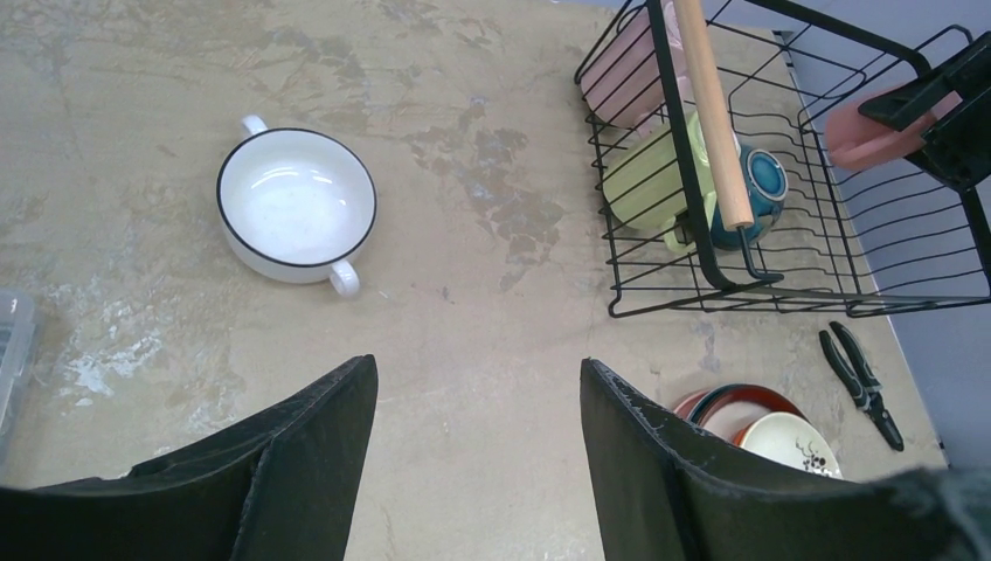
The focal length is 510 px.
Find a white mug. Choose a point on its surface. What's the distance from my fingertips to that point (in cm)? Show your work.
Where the fingertips would meet: at (476, 366), depth ≈ 14.8 cm
White mug: at (297, 201), depth ≈ 39.8 cm
Forward = object depth - fingertip depth = 39.8 - 14.8 = 25.0 cm
Right of the fingertips ≈ -15.5 cm
Down from the fingertips ≈ -8.8 cm
Distance = sqrt(forward^2 + right^2 + down^2) = sqrt(25.0^2 + (-15.5)^2 + (-8.8)^2) = 30.7 cm
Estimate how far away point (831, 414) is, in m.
0.60
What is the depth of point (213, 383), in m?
0.35
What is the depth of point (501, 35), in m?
0.55
